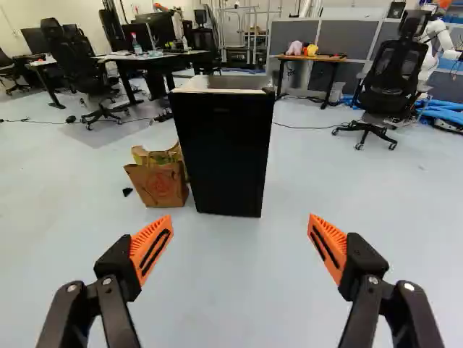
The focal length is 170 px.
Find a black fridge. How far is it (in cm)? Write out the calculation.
Position in the image: (223, 152)
Edges: (179, 141), (268, 151)
Size in the image = √((268 - 179)² + (151 - 141)²) = 90 px
Actual size ≈ 43.7 cm
Distance = focal length × actual size / size in the image = 170 × 43.7 / 90 = 82.5 cm
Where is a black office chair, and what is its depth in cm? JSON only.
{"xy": [390, 80], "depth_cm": 148.6}
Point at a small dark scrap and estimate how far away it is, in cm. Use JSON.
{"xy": [128, 192], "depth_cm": 135.5}
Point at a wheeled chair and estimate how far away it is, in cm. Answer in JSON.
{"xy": [76, 69], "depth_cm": 171.3}
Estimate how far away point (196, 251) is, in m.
0.990
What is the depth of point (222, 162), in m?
0.899
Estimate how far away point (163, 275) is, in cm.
89.4
